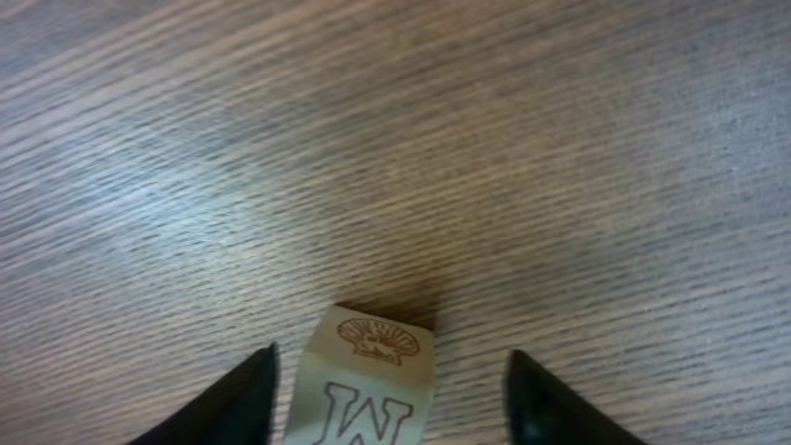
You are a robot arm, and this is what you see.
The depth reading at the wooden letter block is 8.8cm.
